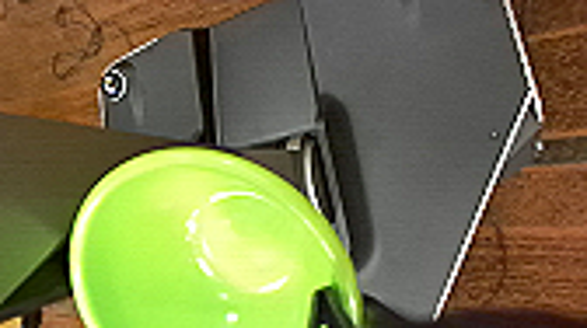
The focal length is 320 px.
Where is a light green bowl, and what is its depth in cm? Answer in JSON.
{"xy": [207, 249], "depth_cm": 14.4}
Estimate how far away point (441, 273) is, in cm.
34.3
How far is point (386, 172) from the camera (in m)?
0.373
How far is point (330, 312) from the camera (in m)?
0.114
